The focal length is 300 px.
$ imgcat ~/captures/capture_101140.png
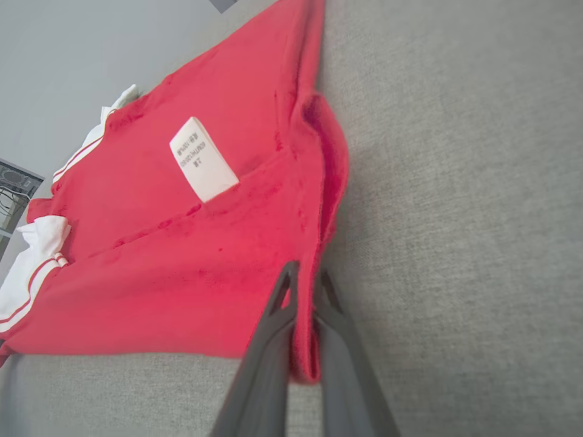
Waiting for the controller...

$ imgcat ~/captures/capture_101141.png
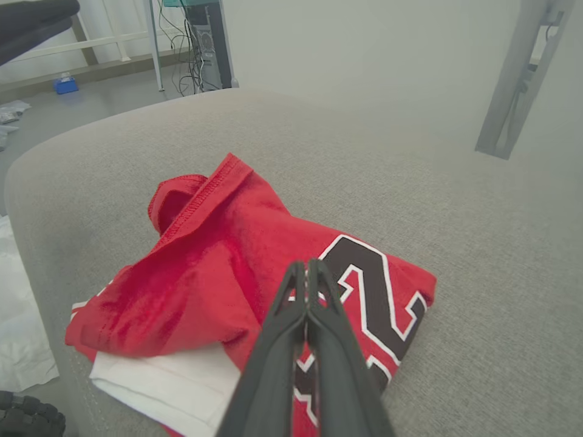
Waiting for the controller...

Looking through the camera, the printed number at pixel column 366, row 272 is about 16.5 cm away.
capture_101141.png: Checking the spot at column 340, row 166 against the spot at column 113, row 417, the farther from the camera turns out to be the spot at column 340, row 166.
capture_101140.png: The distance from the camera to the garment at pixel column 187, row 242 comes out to 15.4 cm.
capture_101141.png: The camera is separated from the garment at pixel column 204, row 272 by 17.6 cm.
